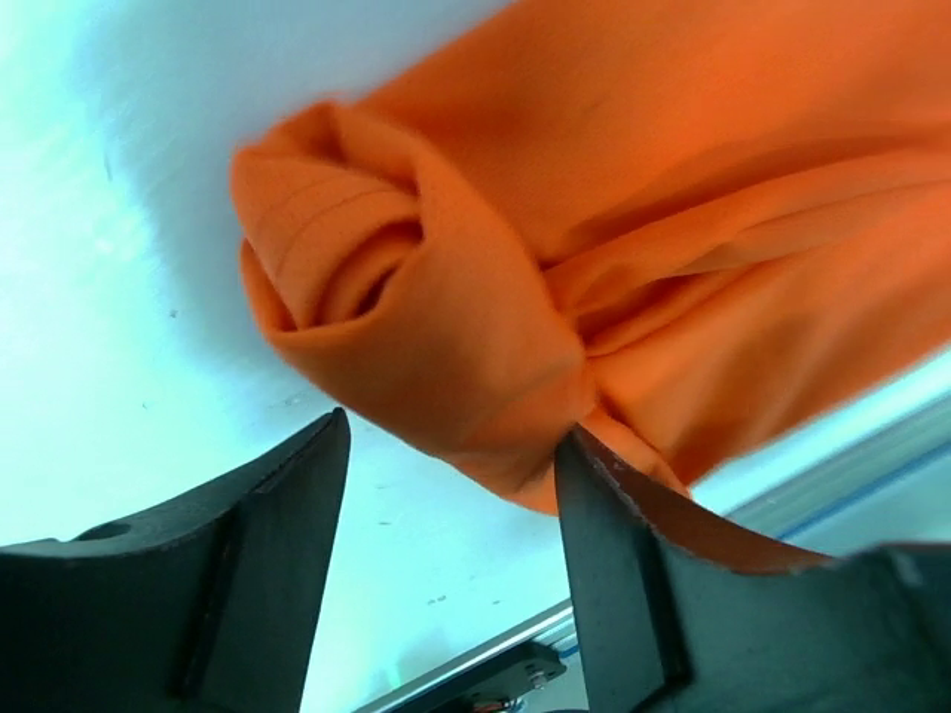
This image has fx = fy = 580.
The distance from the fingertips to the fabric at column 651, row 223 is 7.2 centimeters.
